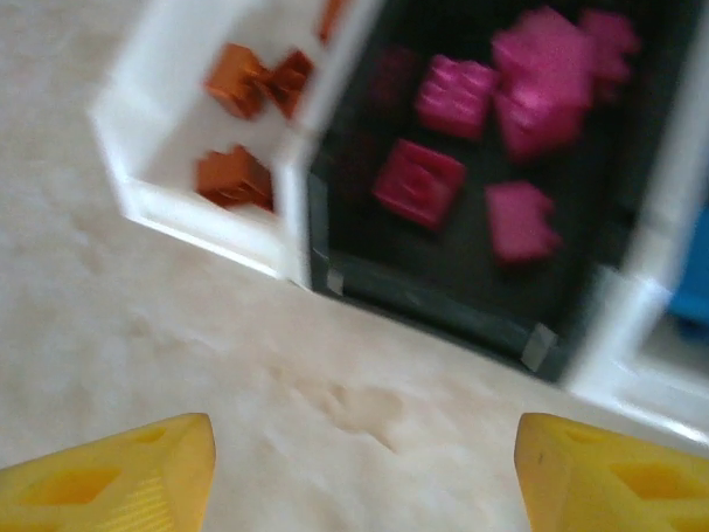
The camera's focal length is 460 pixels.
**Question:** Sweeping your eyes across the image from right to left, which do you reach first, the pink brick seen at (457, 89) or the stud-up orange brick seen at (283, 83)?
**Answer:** the pink brick

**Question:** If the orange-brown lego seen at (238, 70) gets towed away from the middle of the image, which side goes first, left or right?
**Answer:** left

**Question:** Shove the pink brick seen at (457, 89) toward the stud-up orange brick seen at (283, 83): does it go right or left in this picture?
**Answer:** left

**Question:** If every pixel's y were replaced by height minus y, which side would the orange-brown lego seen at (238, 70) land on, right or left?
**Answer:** left

